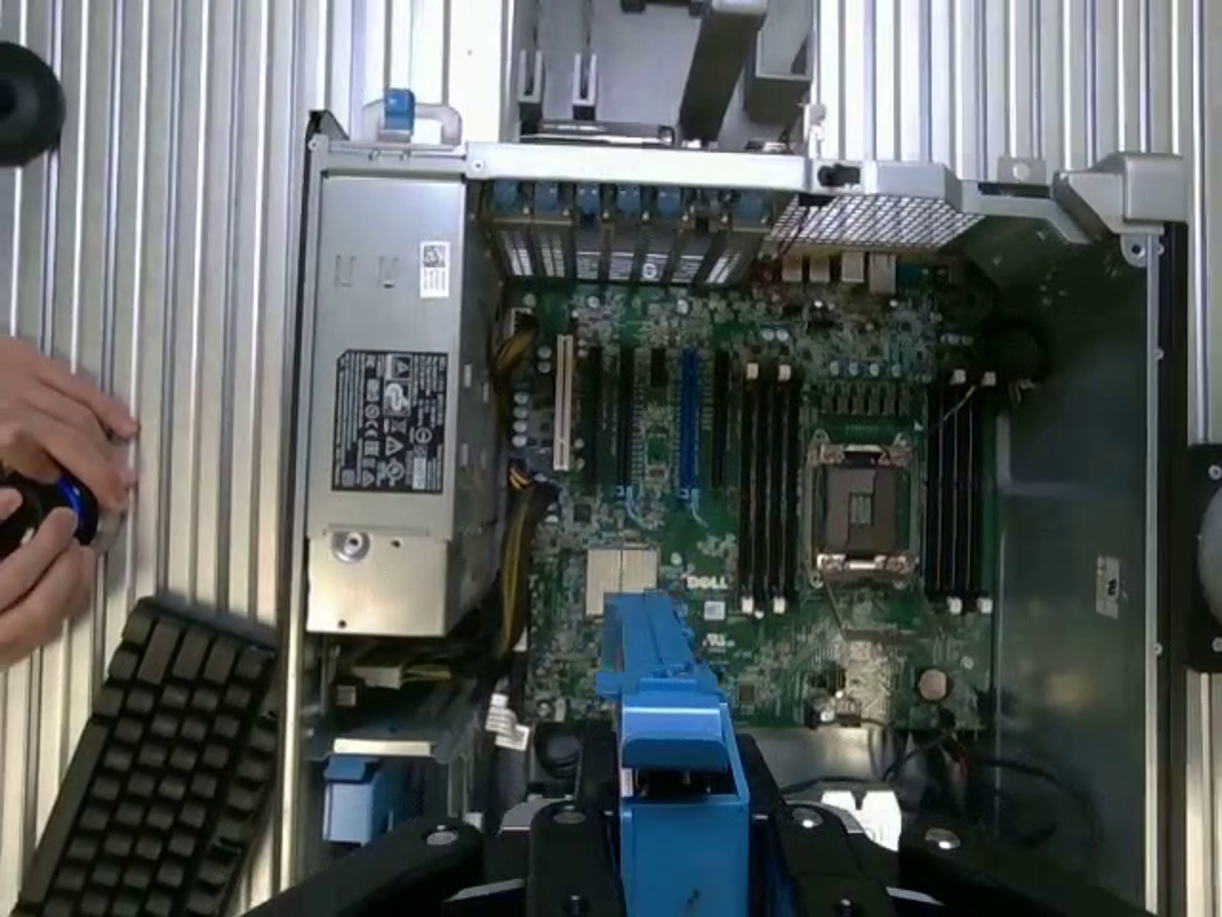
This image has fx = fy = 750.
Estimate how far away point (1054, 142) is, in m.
0.527
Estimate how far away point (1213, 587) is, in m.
0.509
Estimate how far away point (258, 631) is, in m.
0.497
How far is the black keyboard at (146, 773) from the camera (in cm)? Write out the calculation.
Real size: about 12.1 cm
Edges: (77, 747), (261, 816)
Size in pixels = sqrt((261 - 77)^2 + (816 - 747)^2) = 197 px
Distance from the camera = focal length * real size / size in pixels = 750 * 12.1 / 197 = 46.1 cm
